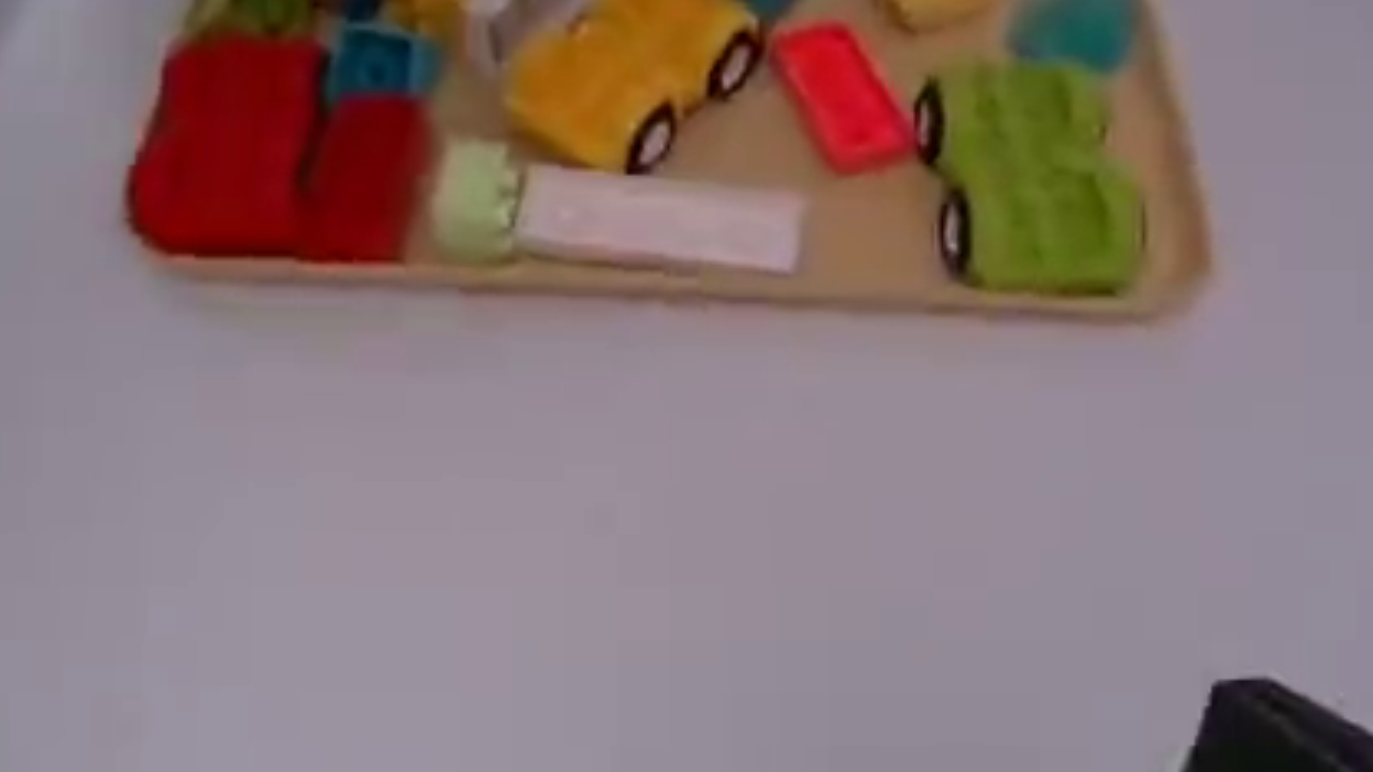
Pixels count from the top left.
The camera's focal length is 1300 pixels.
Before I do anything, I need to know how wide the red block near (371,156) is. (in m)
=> Something like 0.038 metres.
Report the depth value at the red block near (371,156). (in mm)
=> Somewhere near 450 millimetres.
